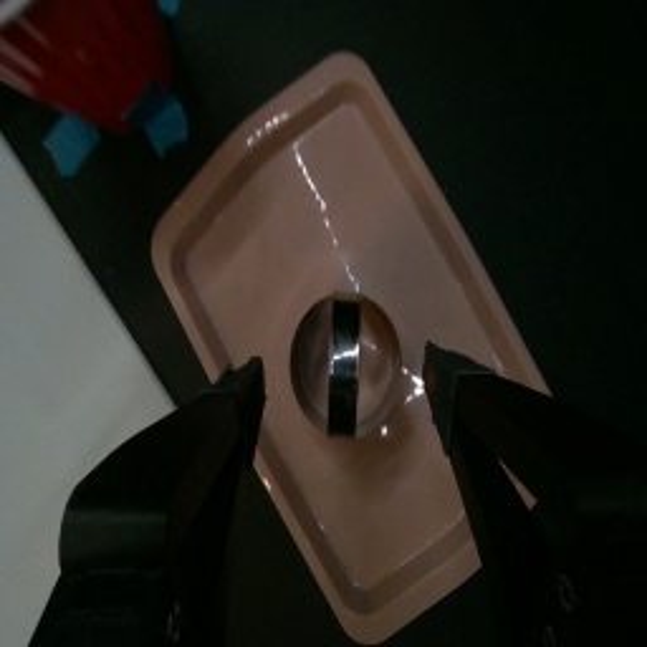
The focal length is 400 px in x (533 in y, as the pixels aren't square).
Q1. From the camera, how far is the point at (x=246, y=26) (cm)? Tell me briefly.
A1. The depth of the point at (x=246, y=26) is 23.7cm.

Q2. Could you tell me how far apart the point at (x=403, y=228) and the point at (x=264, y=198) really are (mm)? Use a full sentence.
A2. Going straight from the point at (x=403, y=228) to the point at (x=264, y=198) covers 81mm.

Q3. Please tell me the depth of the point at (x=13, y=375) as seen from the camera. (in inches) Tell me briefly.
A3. The point at (x=13, y=375) is at a depth of 8.8in.

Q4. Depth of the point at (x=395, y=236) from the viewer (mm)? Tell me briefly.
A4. The point at (x=395, y=236) lies at roughly 224mm from the camera.

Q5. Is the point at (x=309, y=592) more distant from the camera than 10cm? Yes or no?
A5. Yes

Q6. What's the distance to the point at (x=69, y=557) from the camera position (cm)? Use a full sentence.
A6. The distance from the camera to the point at (x=69, y=557) is 7.0cm.

